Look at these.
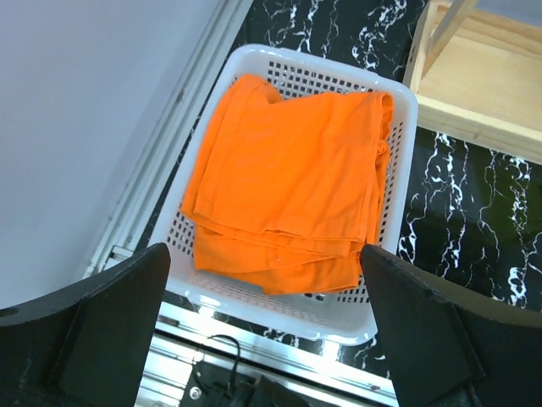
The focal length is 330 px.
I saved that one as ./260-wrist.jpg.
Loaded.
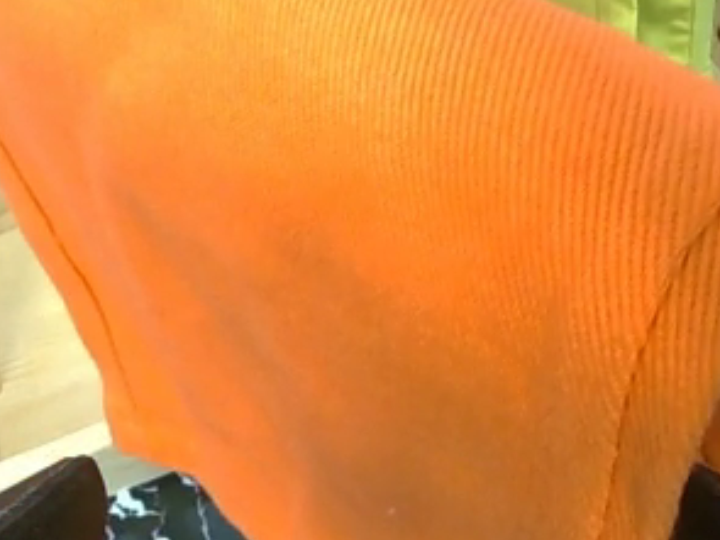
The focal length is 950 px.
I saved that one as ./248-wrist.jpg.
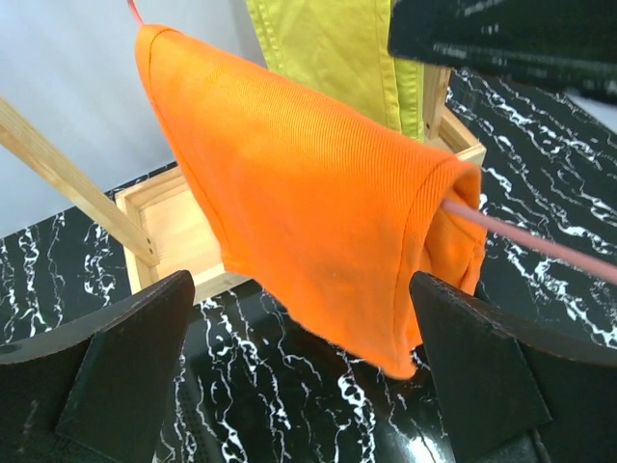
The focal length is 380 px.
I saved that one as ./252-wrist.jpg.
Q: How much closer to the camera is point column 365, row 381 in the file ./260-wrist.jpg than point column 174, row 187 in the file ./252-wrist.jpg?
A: 25.0 cm
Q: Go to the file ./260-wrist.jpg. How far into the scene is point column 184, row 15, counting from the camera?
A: 55.2 cm
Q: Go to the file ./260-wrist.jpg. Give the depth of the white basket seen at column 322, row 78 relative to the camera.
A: 47.6 cm
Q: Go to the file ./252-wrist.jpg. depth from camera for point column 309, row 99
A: 17.8 cm
